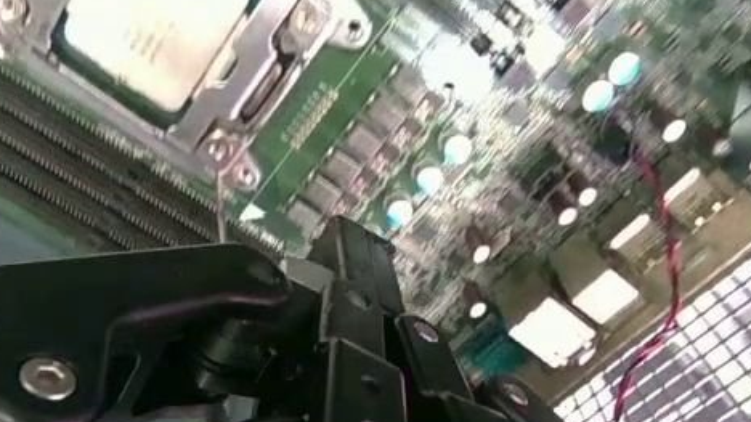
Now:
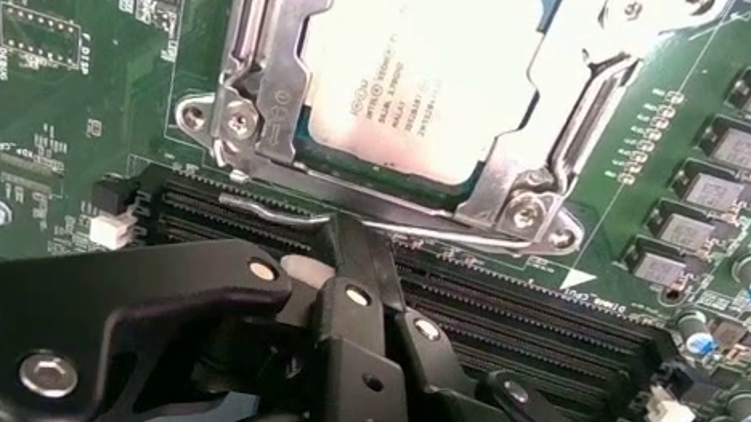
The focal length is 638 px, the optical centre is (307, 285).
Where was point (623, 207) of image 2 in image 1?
[290, 166]
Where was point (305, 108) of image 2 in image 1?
[65, 12]
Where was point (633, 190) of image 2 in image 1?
[298, 154]
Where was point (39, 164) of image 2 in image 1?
out of view
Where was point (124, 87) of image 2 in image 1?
out of view
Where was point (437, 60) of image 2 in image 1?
[171, 8]
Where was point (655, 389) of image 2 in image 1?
hidden
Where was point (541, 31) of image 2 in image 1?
[246, 13]
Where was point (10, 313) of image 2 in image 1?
on the gripper
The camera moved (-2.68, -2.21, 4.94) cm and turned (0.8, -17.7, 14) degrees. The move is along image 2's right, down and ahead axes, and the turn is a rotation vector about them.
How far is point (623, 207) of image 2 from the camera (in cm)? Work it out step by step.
In image 1: (290, 166)
Lens distortion: small
Corrected for the turn = (290, 166) rotated by (-0.8, 17.7, -14) degrees = (461, 155)
Shift in x = 461 - 623 = -162 px
Pixels from centre = 461 - 307 = 154 px
Depth = (focal length · move right - pixels from centre · move ahead) / shift = (638 · (-2.68) - 154 · 4.94) / (-162) = (-1709.84 - 760.76) / (-162) = -2470.6 / (-162) = 15.3 cm
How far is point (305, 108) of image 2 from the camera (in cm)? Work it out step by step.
In image 1: (65, 12)
Lens distortion: small
Corrected for the turn = (65, 12) rotated by (-0.8, 17.7, -14) degrees = (220, 81)
Shift in x = 220 - 305 = -85 px
Pixels from centre = 220 - 307 = -87 px
Depth = (focal length · move right - pixels from centre · move ahead) / shift = (638 · (-2.68) - (-87) · 4.94) / (-85) = (-1709.84 - (-429.78)) / (-85) = -1280.06 / (-85) = 15.1 cm
